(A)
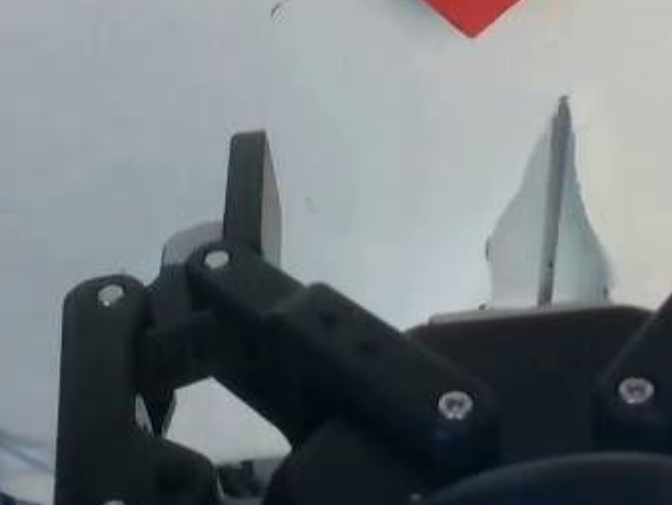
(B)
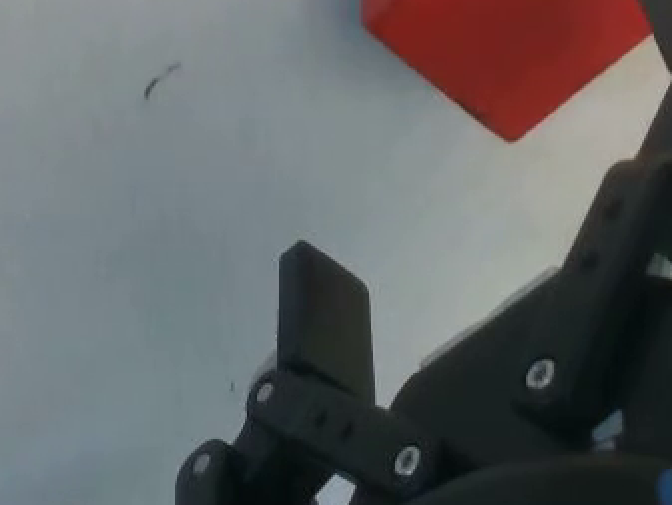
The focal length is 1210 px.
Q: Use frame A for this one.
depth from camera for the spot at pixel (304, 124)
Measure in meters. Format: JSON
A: {"result_m": 0.664}
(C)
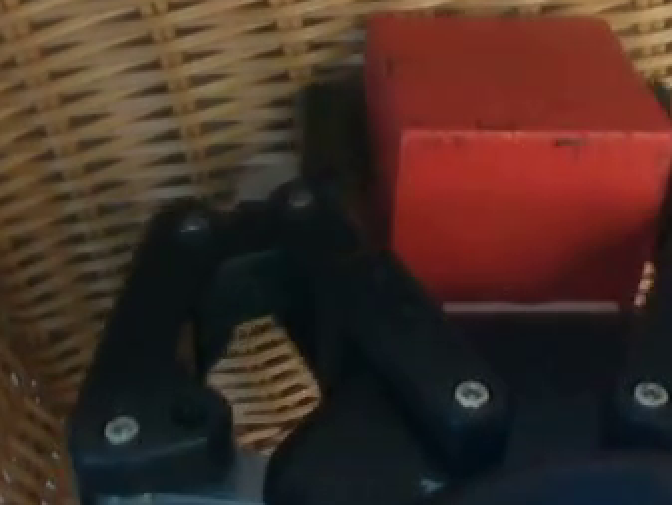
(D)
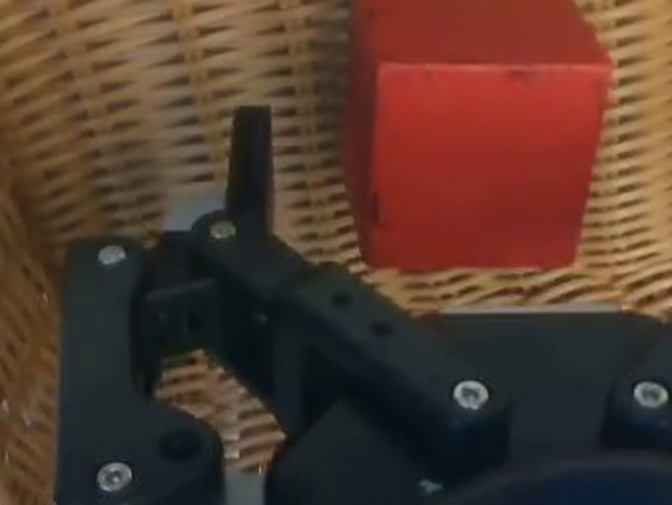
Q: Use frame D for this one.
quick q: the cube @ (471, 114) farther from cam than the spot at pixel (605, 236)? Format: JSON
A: {"result": false}
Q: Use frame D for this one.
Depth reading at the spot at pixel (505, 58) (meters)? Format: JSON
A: {"result_m": 0.250}
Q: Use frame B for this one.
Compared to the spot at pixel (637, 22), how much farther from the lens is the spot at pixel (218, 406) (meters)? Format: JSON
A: {"result_m": 0.162}
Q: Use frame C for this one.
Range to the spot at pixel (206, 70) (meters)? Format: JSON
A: {"result_m": 0.253}
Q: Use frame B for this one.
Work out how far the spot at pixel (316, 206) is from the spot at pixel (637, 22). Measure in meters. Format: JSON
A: {"result_m": 0.130}
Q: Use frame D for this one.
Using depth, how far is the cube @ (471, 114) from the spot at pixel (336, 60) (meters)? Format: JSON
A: {"result_m": 0.059}
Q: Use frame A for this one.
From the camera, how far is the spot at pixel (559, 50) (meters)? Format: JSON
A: {"result_m": 0.622}
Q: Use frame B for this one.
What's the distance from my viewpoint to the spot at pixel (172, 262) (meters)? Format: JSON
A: {"result_m": 0.391}
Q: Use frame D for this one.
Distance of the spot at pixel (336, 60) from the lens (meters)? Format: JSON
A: {"result_m": 0.300}
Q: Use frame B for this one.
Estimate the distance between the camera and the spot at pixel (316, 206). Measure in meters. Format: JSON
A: {"result_m": 0.374}
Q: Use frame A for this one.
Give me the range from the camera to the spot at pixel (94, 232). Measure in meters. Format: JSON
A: {"result_m": 0.727}
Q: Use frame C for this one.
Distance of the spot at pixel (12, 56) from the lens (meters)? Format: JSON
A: {"result_m": 0.246}
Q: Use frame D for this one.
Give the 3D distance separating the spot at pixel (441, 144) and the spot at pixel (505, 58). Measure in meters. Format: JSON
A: {"result_m": 0.022}
